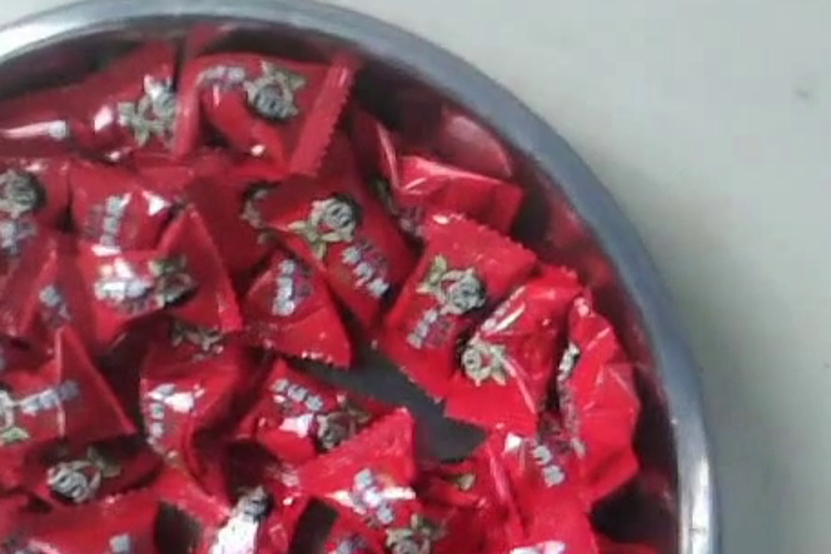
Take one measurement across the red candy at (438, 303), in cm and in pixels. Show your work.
True size ≈ 3.9 cm
Opposite edges: (397, 365), (489, 231)
Apparent size = √((489 − 397)² + (365 − 231)²) = 163 px
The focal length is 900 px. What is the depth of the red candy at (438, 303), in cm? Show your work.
Distance = focal length × true size ÷ apparent size = 900 × 3.9 ÷ 163 = 21.5 cm
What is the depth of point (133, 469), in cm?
22.3
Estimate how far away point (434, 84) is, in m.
0.198
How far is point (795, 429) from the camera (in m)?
0.214
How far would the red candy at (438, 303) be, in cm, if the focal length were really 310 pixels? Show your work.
Distance = focal length × true size ÷ apparent size = 310 × 3.9 ÷ 163 = 7.4 cm
